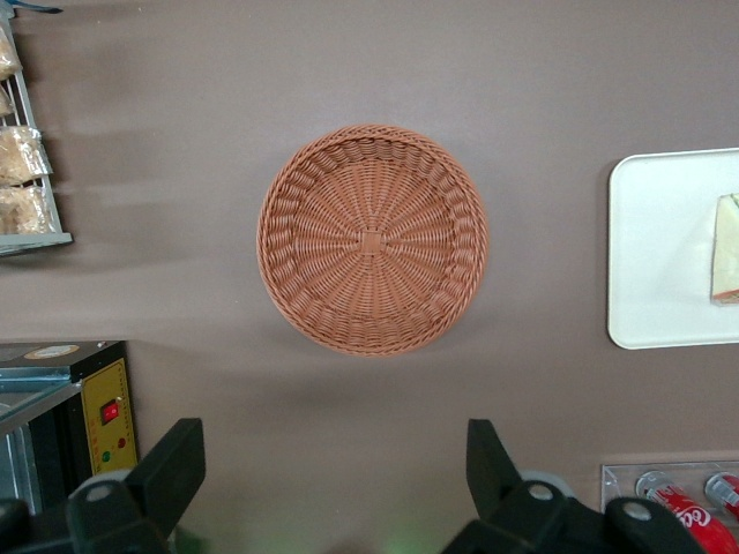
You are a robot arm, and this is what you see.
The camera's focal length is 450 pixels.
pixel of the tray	<663, 248>
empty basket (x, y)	<370, 240>
